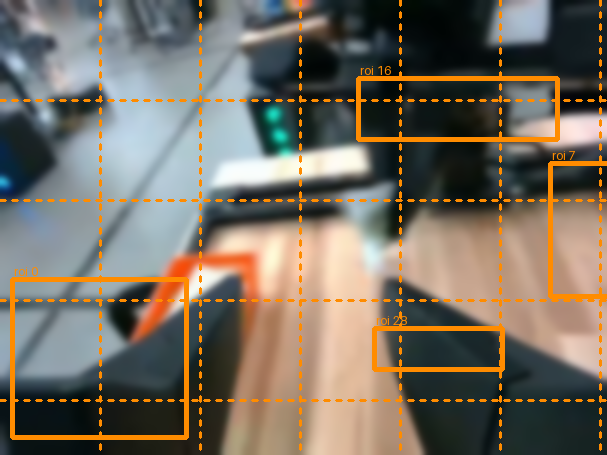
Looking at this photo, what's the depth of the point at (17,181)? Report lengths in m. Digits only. 2.8
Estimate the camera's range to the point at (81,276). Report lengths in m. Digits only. 2.0
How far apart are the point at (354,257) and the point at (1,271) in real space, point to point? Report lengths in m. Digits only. 2.5
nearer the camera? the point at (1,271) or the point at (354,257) point at (354,257)
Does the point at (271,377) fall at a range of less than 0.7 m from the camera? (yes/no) Yes.
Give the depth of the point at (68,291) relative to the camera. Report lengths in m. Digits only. 1.9
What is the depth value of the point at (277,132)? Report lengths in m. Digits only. 2.0
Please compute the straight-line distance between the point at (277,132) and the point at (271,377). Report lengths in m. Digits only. 1.7
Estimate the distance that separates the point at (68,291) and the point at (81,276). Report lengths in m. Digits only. 0.1
